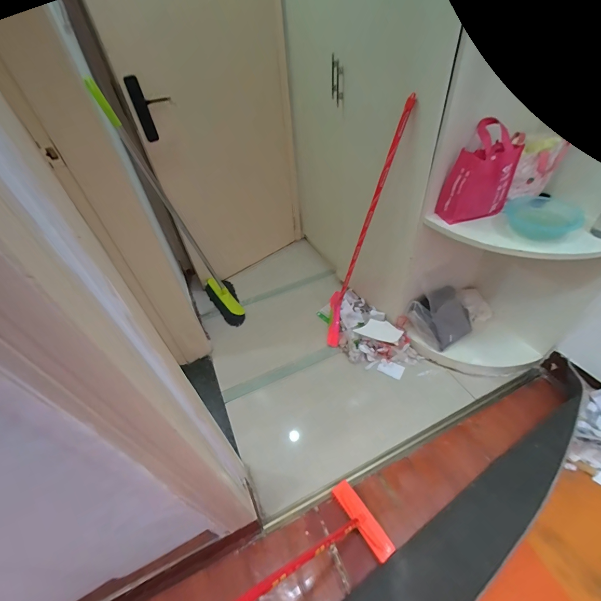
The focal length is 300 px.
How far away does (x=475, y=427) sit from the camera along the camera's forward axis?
4.093 feet

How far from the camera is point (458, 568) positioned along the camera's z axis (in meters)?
0.902

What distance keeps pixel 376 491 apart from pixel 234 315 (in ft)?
3.751

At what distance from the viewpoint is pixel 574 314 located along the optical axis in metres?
1.210

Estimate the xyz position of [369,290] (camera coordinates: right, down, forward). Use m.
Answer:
(0.356, -0.052, 1.539)

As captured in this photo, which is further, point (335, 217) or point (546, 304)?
point (335, 217)

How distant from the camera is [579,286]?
45.18 inches

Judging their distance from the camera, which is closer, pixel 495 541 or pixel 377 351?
pixel 495 541

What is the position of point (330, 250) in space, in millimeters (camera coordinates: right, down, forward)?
(235, -388, 2322)

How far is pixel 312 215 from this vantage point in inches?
87.15

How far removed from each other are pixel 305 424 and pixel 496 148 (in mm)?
1264

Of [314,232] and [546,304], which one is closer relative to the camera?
[546,304]

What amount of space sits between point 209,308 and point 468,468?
5.180 ft

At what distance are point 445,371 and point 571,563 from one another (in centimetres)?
70.8

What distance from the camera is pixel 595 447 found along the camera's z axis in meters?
1.137

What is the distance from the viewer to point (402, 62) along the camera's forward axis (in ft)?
4.723

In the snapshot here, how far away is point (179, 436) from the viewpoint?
0.478m

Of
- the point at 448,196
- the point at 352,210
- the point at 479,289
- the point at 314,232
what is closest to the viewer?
the point at 448,196

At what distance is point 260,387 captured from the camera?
4.777ft

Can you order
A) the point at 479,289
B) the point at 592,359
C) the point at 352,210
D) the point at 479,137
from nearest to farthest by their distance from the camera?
the point at 479,137 → the point at 592,359 → the point at 479,289 → the point at 352,210

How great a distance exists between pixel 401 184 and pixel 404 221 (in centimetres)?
14.6

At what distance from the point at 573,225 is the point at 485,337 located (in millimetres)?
722

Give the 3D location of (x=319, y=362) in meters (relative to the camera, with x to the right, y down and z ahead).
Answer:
(0.096, 0.314, 1.517)
